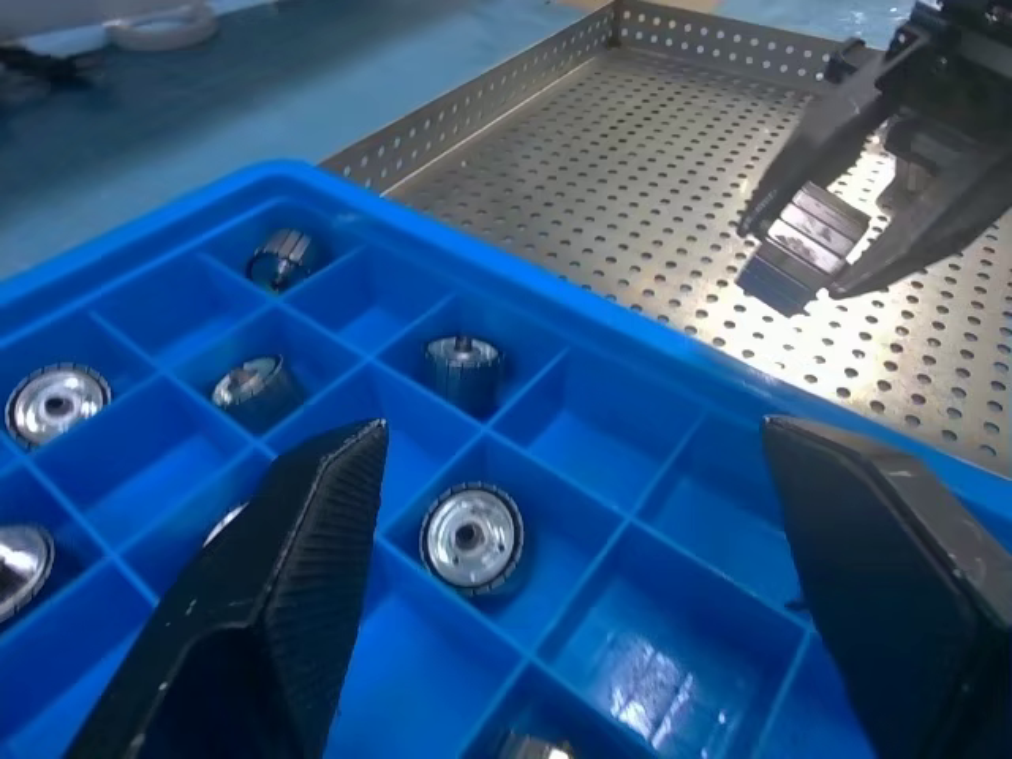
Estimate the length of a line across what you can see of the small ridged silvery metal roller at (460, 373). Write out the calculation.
Real size ~ 3.0 cm
Edge pixels: (426, 365), (499, 382)
Apparent size = sqrt((499 - 426)**2 + (382 - 365)**2) = 75 px
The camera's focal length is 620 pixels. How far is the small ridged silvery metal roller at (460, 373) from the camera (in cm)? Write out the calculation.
Distance from the camera = focal length * real size / apparent size = 620 * 3.0 / 75 = 24.8 cm
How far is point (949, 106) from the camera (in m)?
0.177
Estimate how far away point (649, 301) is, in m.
0.329
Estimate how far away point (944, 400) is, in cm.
27.8
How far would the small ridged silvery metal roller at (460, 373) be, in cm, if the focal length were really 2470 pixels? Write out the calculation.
Distance from the camera = focal length * real size / apparent size = 2470 * 3.0 / 75 = 98.8 cm
